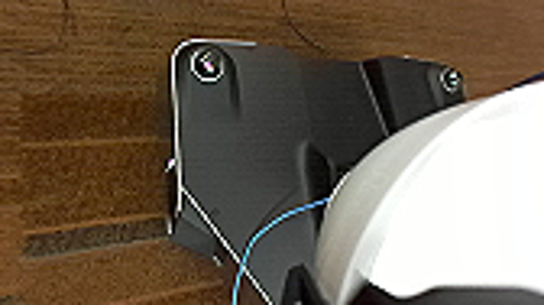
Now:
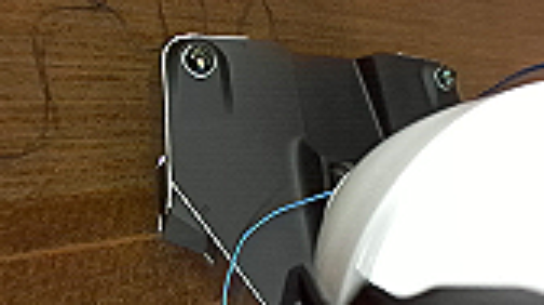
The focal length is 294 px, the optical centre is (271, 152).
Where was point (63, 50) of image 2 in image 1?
out of view
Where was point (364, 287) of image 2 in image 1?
on the gripper
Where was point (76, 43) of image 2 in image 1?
out of view
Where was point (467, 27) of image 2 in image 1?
out of view
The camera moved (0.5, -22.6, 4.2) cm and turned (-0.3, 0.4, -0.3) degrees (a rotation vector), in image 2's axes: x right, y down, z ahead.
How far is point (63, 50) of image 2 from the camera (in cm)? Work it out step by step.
Same point in image 1: out of view, so can't triangulate
Depth by eye ≈ 65.8 cm
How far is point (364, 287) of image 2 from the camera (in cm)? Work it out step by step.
Same point in image 1: it moves with the camera, so can't triangulate
Depth by eye ≈ 14.3 cm
